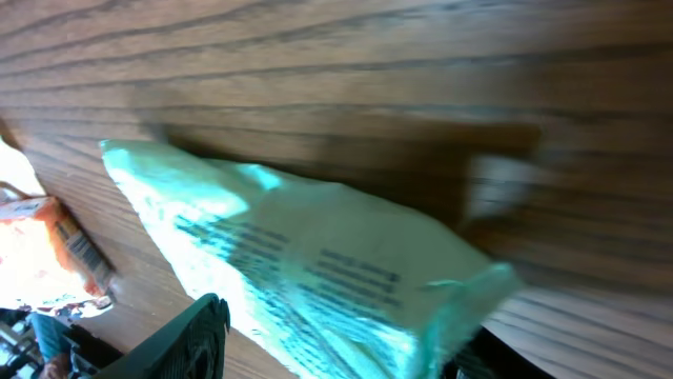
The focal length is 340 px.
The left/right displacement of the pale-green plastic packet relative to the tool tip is 0.6 cm right.
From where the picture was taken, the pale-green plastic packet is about 6.8 cm away.
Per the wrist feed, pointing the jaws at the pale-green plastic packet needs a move up.
